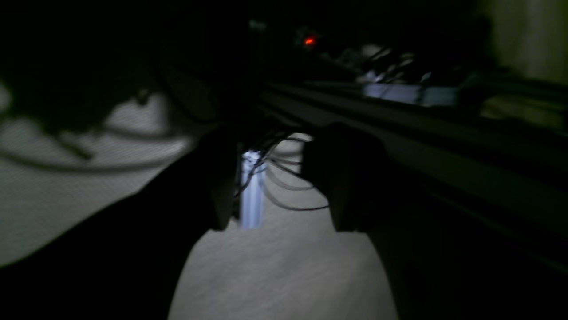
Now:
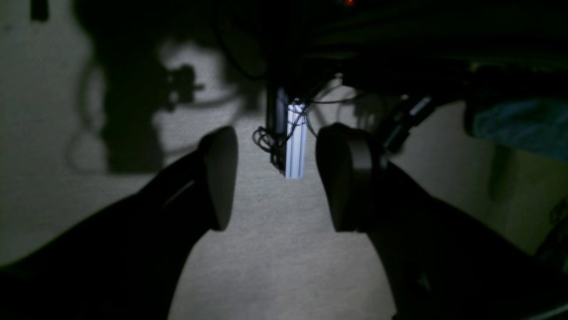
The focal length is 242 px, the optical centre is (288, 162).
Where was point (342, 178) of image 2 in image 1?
on the gripper
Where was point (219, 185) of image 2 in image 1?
on the gripper
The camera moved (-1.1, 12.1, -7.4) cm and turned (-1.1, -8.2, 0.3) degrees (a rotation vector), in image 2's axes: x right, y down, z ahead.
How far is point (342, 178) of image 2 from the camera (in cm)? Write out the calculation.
Match in image 1: it moves with the camera, so can't triangulate
Estimated depth ~ 8.3 cm
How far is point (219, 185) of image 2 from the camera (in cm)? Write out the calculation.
Match in image 1: it moves with the camera, so can't triangulate
Estimated depth ~ 9.1 cm
